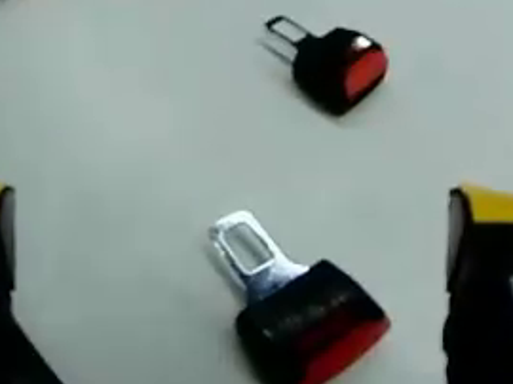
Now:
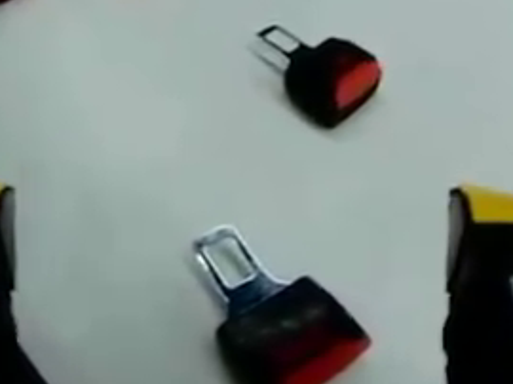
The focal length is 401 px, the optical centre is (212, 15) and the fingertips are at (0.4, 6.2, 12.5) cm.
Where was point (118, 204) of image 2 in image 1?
[127, 194]
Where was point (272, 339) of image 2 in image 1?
[296, 324]
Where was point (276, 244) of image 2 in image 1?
[289, 229]
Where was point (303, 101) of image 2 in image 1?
[311, 89]
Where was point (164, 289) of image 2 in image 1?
[176, 280]
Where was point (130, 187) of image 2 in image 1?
[138, 177]
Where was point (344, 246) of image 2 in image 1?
[357, 231]
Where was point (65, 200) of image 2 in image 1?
[69, 192]
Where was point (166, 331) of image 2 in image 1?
[180, 323]
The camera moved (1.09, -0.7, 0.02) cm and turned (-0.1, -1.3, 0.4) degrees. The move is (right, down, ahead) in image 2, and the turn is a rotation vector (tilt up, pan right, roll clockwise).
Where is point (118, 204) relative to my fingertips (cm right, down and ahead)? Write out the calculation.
In image 1: (127, 194)
Lens distortion: too large to triangulate
Depth by eye ≈ 19.0 cm
Right of the camera ≈ -4.9 cm
Down from the camera ≈ 10.0 cm
From the fingertips = (right, down, depth) − fingertips = (-4.9, 10.0, 19.0) − (0.4, 6.2, 12.5) = (-5.3, 3.8, 6.5) cm
Is that point where the fingertips would close? no
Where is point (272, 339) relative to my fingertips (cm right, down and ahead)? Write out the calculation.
In image 1: (296, 324)
Lens distortion: too large to triangulate
Depth by eye ≈ 11.0 cm
Right of the camera ≈ 2.2 cm
Down from the camera ≈ 11.9 cm
From the fingertips = (right, down, depth) − fingertips = (2.2, 11.9, 11.0) − (0.4, 6.2, 12.5) = (1.8, 5.7, -1.5) cm
Is that point where the fingertips would close? no
